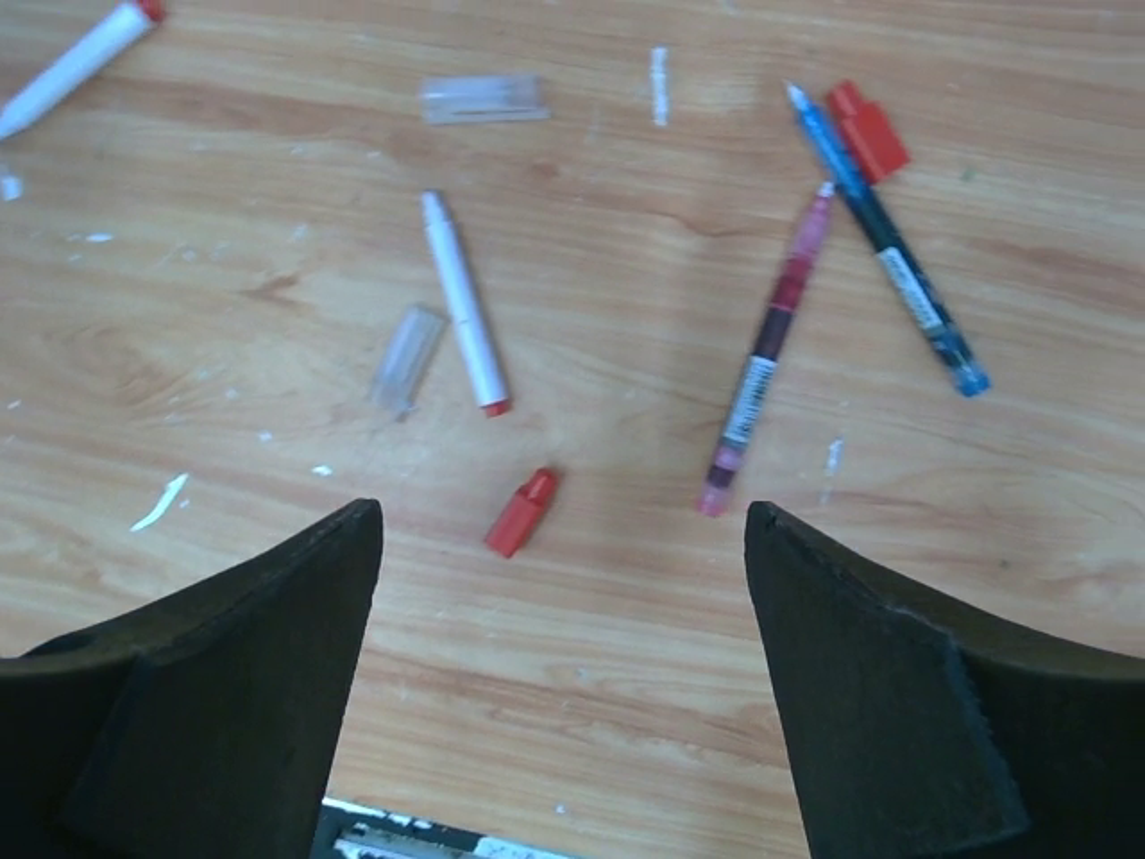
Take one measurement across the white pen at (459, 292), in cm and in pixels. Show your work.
True size ≈ 8.2 cm
Edge pixels: (428, 193), (498, 414)
Size in pixels = √((498 - 428)² + (414 - 193)²) = 232 px
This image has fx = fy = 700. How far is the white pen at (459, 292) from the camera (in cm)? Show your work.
Distance = focal length · true size / size in pixels = 700 · 8.2 / 232 = 24.7 cm
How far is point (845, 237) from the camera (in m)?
0.238
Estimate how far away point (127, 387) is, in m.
0.274
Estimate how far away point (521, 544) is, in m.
0.256
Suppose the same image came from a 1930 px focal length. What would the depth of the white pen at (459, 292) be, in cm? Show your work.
Distance = focal length · true size / size in pixels = 1930 · 8.2 / 232 = 68.2 cm
